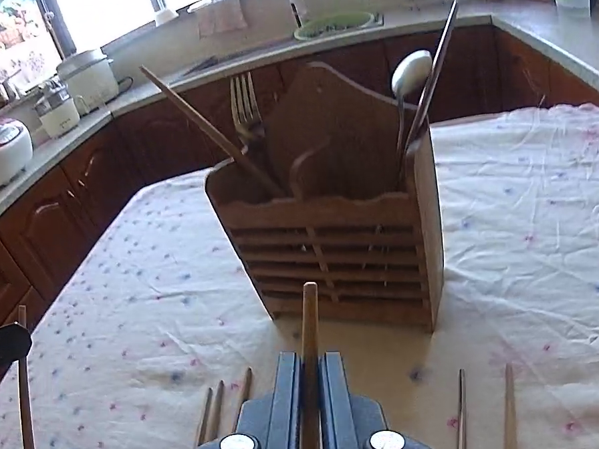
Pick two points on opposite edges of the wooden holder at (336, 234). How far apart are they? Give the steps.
Real size ≈ 15.6 cm
Edge pixels: (319, 289), (339, 72)
Size in the image = √((339 - 319)² + (289 - 72)²) = 218 px
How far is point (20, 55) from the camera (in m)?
1.623
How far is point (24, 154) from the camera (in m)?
1.134
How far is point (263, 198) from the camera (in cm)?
31.8
